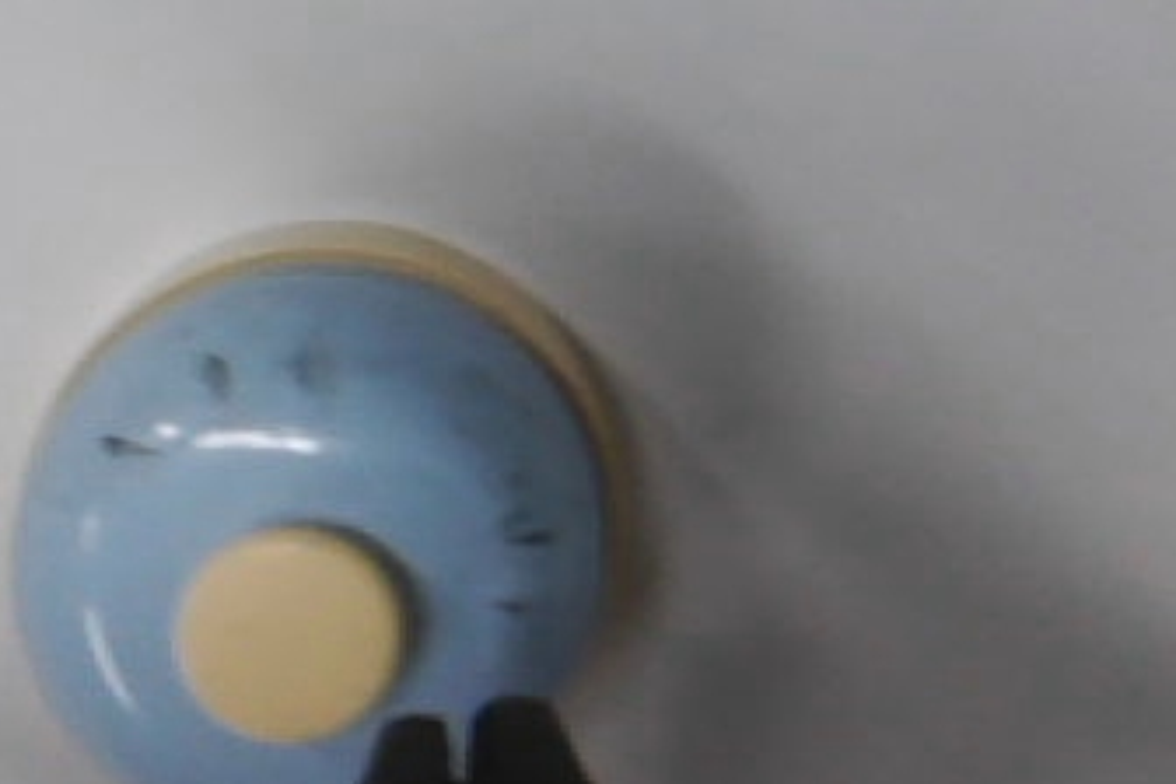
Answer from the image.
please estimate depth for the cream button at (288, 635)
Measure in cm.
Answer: Around 14.8 cm
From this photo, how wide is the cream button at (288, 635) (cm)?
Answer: Around 2.0 cm
